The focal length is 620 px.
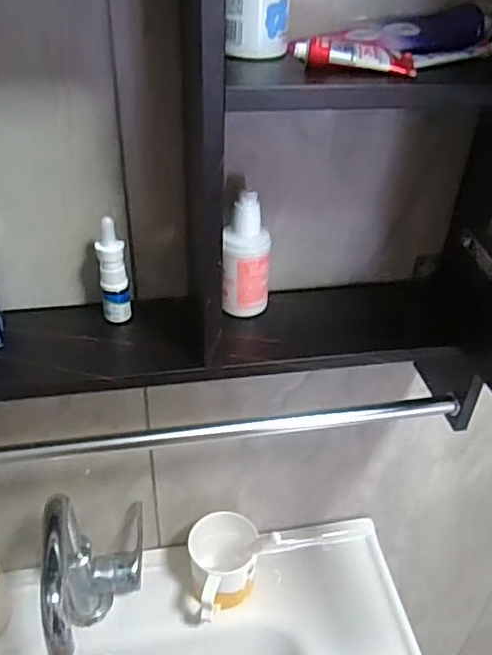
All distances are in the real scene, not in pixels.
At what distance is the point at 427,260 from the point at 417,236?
0.030 metres

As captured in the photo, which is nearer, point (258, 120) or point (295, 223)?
point (258, 120)

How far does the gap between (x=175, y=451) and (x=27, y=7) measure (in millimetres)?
471

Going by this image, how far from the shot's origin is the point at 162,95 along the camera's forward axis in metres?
0.484

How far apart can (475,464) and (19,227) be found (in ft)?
2.231

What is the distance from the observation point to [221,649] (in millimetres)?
756

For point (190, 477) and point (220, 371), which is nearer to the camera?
point (220, 371)

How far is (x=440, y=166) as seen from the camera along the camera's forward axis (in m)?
0.565

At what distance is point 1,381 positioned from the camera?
528 mm

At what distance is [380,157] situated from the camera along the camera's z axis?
554 mm

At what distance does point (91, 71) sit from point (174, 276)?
181 mm

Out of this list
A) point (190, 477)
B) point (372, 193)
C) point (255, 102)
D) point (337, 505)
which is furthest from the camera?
point (337, 505)

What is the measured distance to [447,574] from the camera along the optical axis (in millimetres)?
1031

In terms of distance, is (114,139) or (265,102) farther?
(114,139)

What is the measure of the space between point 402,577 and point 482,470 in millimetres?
250

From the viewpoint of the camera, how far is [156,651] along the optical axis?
0.762 meters

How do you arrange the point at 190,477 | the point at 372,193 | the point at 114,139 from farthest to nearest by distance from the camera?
the point at 190,477 → the point at 372,193 → the point at 114,139

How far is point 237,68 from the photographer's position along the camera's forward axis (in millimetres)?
428

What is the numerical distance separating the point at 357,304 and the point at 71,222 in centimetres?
29.9

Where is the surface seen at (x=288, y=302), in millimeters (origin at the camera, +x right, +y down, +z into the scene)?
(45, -26, 644)

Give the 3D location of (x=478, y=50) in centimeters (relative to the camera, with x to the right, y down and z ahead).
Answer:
(16.5, -19.6, 44.7)

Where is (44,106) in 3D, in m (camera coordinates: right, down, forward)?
(-0.154, -0.168, 0.486)

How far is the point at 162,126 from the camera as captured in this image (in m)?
0.497
